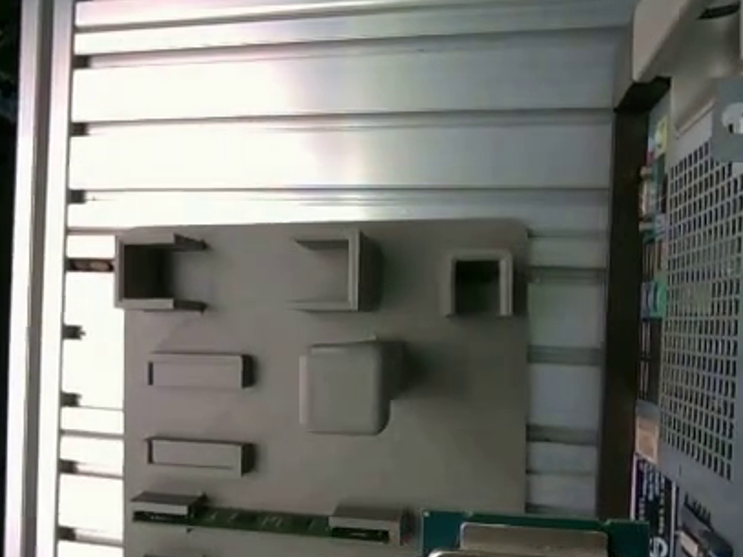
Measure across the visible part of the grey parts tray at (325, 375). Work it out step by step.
Actual size ≈ 21.5 cm
Edges: (126, 422), (526, 412)
Apparent size = √((526 − 126)² + (422 − 412)²) = 400 px
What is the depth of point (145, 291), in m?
0.386
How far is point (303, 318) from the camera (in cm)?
38.2
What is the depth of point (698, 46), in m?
0.284
